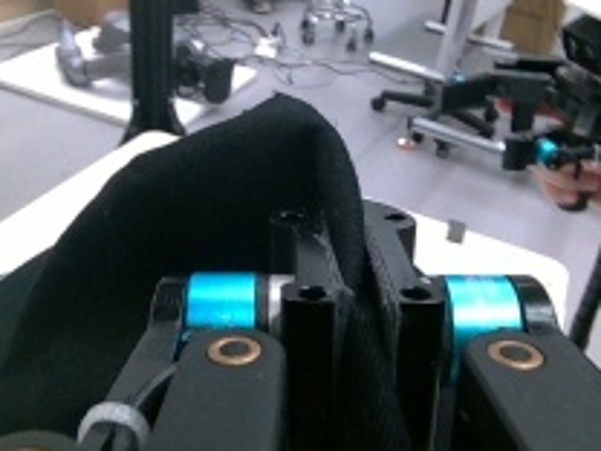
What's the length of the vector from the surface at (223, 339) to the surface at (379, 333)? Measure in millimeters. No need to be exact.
26 mm

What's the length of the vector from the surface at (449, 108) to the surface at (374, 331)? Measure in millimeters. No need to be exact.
432 mm

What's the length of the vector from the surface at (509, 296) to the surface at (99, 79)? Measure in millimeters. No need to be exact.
2559 mm

